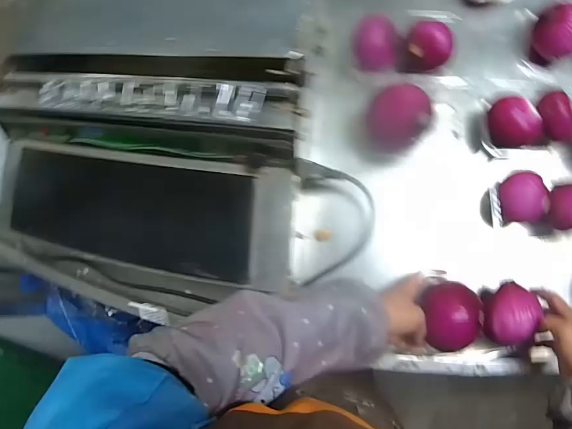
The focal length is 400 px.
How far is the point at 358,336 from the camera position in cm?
38.6

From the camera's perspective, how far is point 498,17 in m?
0.551

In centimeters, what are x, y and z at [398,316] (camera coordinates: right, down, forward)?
(12.0, 11.7, 43.1)

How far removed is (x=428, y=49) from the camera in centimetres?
50.7

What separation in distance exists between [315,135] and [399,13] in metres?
0.322

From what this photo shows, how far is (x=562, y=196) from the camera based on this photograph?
45.8cm

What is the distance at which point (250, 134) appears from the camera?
0.441m

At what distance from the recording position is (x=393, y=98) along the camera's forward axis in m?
0.490

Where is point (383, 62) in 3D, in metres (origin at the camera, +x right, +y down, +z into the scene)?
(0.135, -0.217, 0.533)

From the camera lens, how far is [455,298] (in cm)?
45.3

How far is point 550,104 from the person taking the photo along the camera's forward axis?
1.584ft

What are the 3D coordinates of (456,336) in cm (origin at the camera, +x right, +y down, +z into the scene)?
(19.9, 15.7, 44.9)

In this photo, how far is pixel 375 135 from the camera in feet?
1.701
